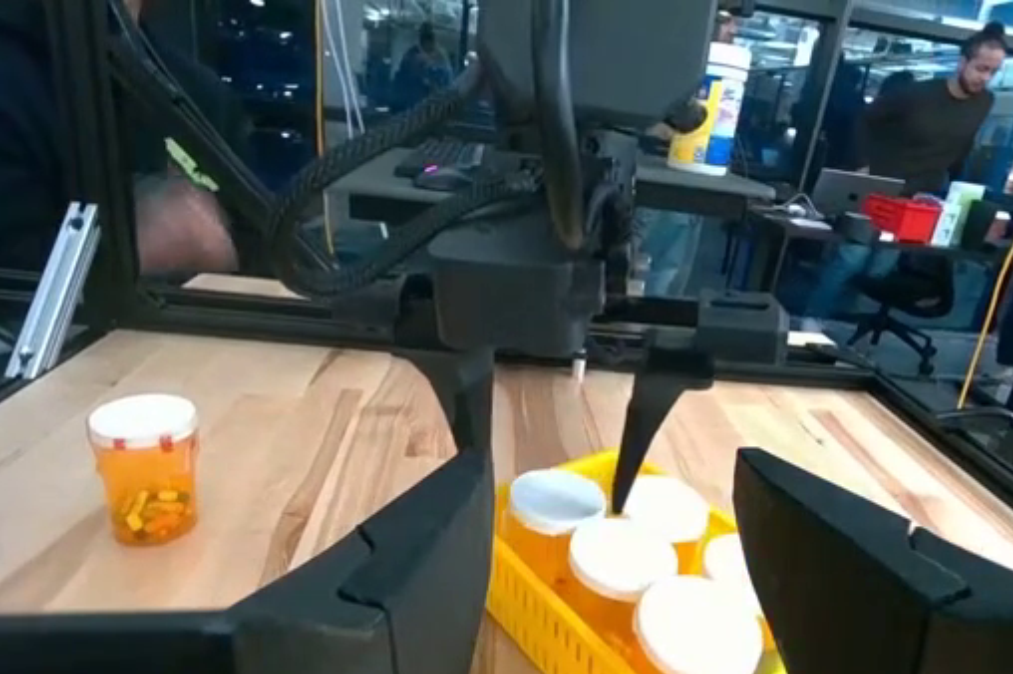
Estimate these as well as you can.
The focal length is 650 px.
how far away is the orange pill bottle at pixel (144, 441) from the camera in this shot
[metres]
~0.304 metres

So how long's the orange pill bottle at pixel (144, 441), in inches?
~3.0 inches

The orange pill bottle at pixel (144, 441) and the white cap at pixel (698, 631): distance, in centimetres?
~26.4 centimetres

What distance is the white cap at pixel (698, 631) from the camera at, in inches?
~9.2 inches

